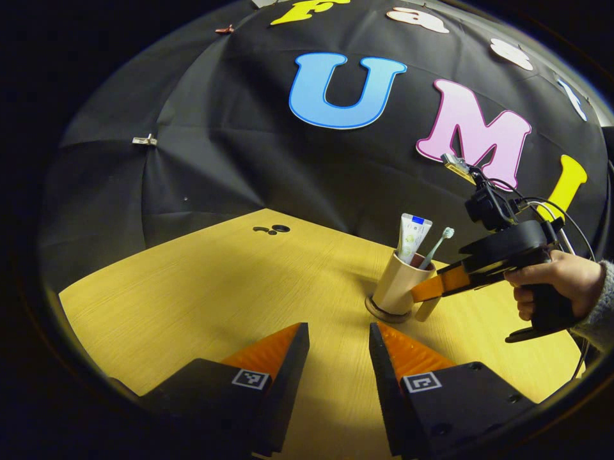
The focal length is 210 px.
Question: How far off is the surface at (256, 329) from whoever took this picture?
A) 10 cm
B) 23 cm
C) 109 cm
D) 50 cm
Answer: B

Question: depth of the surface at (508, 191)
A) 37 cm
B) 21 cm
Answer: A

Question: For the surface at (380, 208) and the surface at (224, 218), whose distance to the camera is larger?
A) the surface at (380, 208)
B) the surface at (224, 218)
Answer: B

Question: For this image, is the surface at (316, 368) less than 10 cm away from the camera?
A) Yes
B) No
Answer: B

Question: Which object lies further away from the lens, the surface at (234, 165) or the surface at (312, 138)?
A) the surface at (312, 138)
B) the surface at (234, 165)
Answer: B

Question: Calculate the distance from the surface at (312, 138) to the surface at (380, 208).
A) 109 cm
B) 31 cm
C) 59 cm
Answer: B

